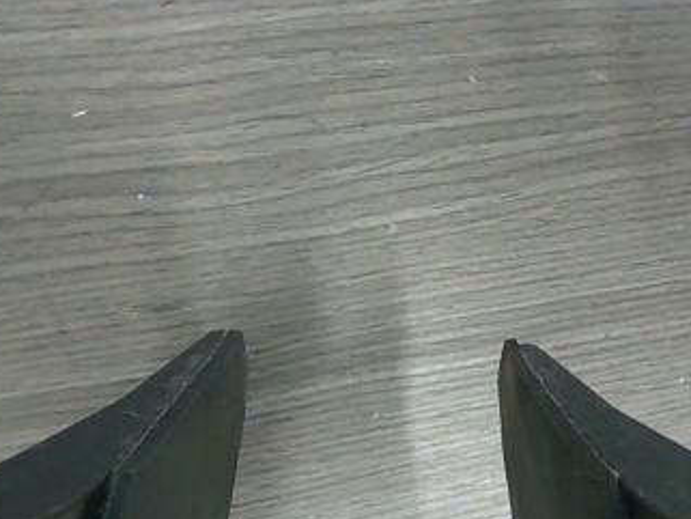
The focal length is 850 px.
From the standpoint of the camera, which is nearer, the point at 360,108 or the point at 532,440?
the point at 532,440

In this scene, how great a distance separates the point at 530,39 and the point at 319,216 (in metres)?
0.071

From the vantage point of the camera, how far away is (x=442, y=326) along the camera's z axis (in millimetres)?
204

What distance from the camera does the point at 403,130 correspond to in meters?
0.203

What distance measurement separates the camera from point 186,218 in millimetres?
191

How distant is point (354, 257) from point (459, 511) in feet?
0.219

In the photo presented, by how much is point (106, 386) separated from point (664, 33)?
0.546 ft

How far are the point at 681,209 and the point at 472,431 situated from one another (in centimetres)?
8.2

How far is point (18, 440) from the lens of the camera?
0.182 meters

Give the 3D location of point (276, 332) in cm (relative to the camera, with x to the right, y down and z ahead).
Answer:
(-1.6, 1.7, 19.5)

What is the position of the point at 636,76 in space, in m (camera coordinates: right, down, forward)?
(0.077, -0.048, 0.218)

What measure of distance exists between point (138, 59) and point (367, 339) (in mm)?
82

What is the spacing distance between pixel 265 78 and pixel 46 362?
80mm

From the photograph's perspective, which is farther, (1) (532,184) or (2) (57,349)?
(1) (532,184)

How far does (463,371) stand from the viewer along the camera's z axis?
20.5cm

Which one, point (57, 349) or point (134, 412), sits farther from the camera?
point (57, 349)

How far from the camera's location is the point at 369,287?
0.656 ft

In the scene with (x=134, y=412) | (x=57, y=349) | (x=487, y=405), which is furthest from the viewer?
(x=487, y=405)

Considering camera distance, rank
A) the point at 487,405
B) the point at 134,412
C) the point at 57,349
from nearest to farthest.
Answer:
the point at 134,412, the point at 57,349, the point at 487,405

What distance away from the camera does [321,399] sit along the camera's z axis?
197mm

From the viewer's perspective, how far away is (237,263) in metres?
0.193

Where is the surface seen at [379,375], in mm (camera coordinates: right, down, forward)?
(8, 28, 200)

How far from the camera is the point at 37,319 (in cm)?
18.3
